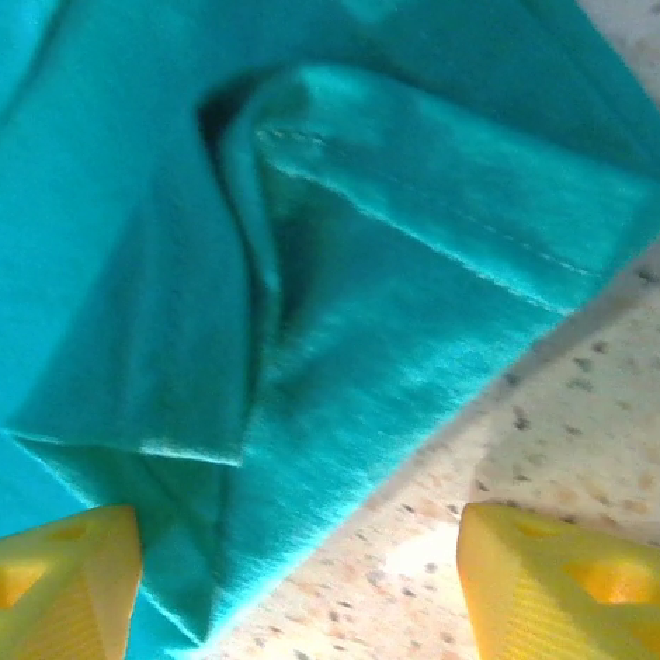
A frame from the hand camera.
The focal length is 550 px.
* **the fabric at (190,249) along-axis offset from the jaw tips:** 1.9 centimetres.
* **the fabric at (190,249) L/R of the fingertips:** Left.
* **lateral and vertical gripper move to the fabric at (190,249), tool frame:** 1.8 centimetres left; 4.4 centimetres up.
